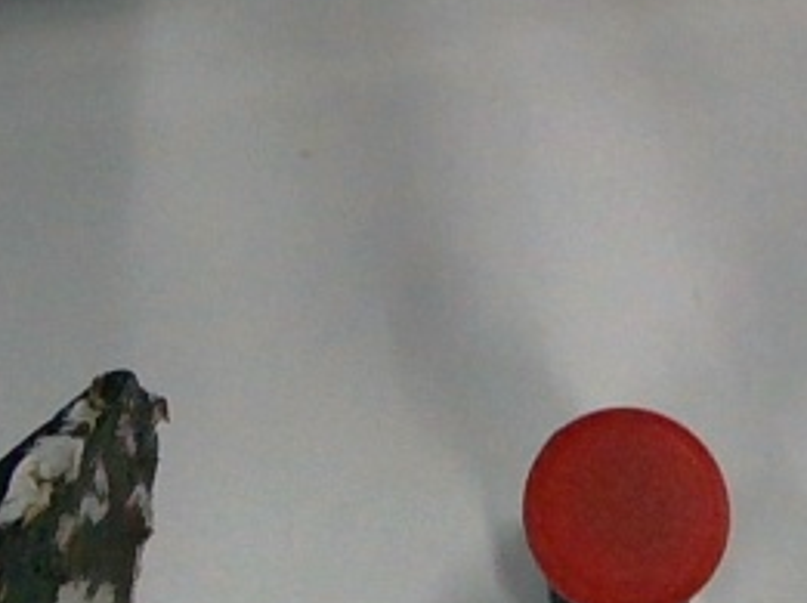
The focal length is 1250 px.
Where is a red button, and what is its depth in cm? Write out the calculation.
Location: (626, 508)
Edge pixels: (525, 543), (731, 518)
Span in the image = sqrt((731 - 525)**2 + (543 - 518)**2) = 208 px
Physical span ~ 3.8 cm
Depth = focal length * physical span / span in the image = 1250 * 3.8 / 208 = 22.8 cm
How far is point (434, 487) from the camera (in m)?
0.304
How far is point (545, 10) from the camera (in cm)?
38.5
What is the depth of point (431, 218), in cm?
34.6
